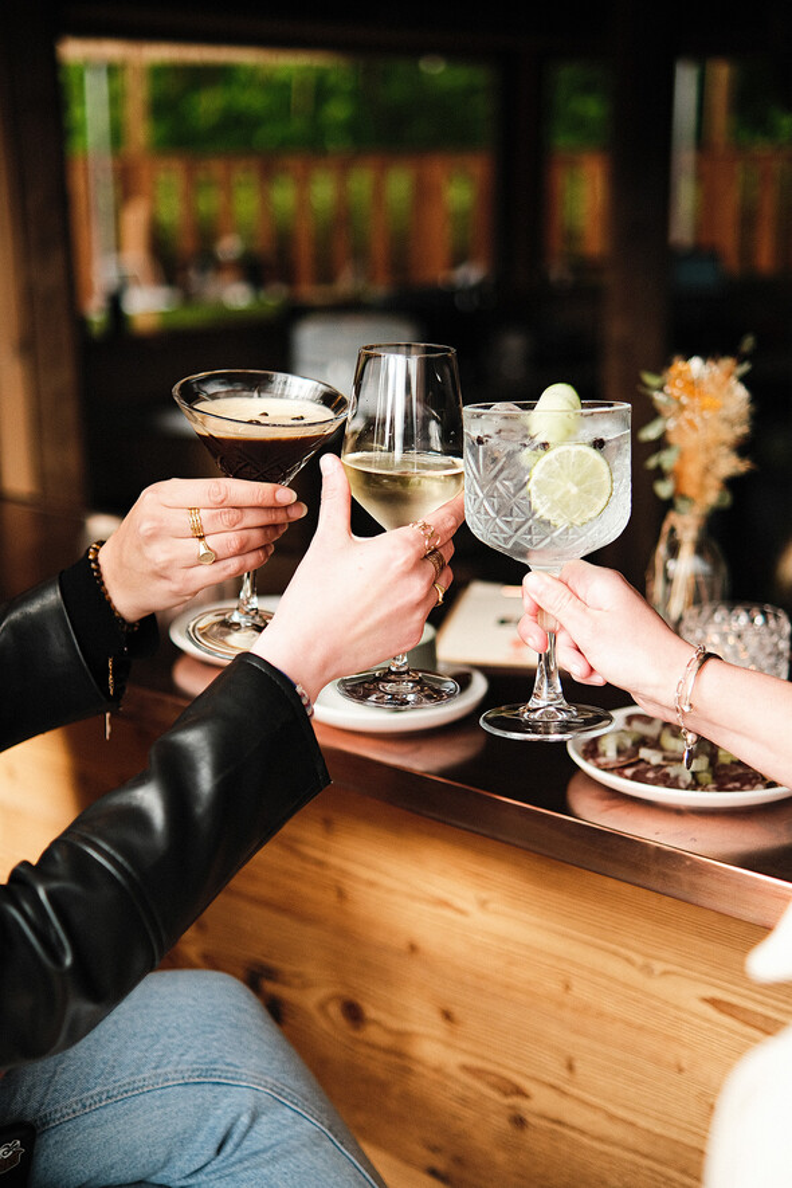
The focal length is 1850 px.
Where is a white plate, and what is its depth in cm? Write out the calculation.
Pixel: (400, 718)
Edge pixels: (317, 720), (483, 694)
Size in the image = √((483 − 317)² + (720 − 694)²) = 168 px
Actual size ≈ 10.2 cm
Depth = focal length × actual size ÷ size in the image = 1850 × 10.2 ÷ 168 = 112.3 cm
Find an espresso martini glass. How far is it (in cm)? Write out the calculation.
Pixel: (254, 453)
Edge pixels: (224, 659), (267, 372)
Size in the image = √((267 − 224)² + (659 − 372)²) = 290 px
Actual size ≈ 17.9 cm
Depth = focal length × actual size ÷ size in the image = 1850 × 17.9 ÷ 290 = 114.2 cm
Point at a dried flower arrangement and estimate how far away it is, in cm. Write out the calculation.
Pixel: (694, 469)
Edge pixels: (675, 627), (708, 359)
Size in the image = √((708 − 675)² + (627 − 359)²) = 270 px
Actual size ≈ 19.5 cm
Depth = focal length × actual size ÷ size in the image = 1850 × 19.5 ÷ 270 = 133.6 cm
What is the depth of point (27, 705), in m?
1.143
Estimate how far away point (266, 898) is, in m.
1.376
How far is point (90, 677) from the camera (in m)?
1.147
